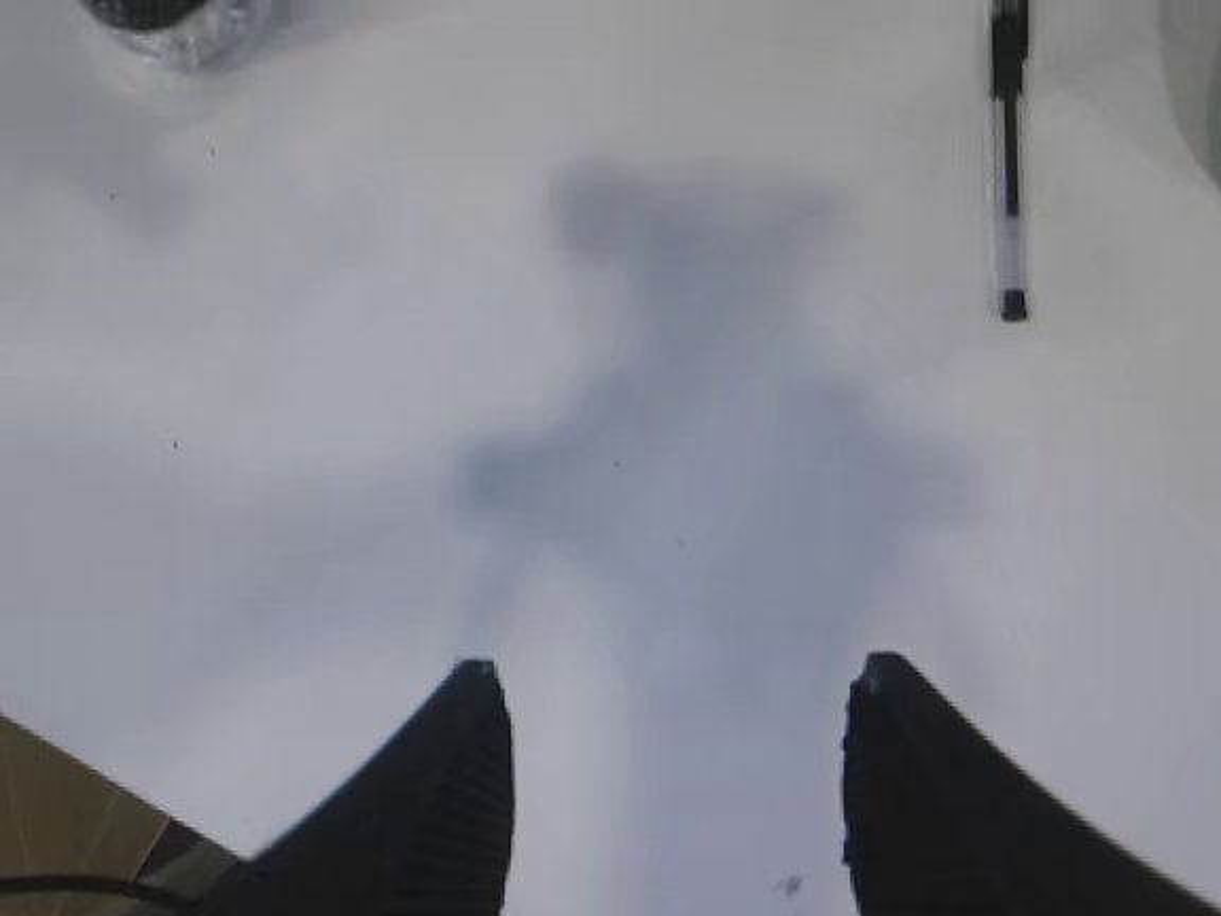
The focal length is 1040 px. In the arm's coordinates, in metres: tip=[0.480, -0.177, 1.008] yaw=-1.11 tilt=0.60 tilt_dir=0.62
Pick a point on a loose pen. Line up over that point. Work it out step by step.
Loose pen: at (1012, 149)
Where the gripper would land: (733, 656)
Gap right in the image ≈ 0.101 m
Gap up in the image ≈ 0.177 m
Image right, in the arm's axes = (cos(yaw), sin(yaw)) = (cos(-1.11), sin(-1.11)) = (0.445, -0.896)
Image up, in the arm's axes = (-sin(yaw), cos(yaw)) = (0.896, 0.445)
Move = gap right · image right + gap up · image up = 0.101 · (0.445, -0.896) + 0.177 · (0.896, 0.445) = (0.204, -0.012) m
Target = tip + move = (0.480, -0.177) + (0.204, -0.012) = (0.684, -0.189) m
Length of the move = √(0.204² + (-0.012)²) = 0.204 m
Lined up already (within 0.02 m)? 0.204 ≥ 0.02, so no
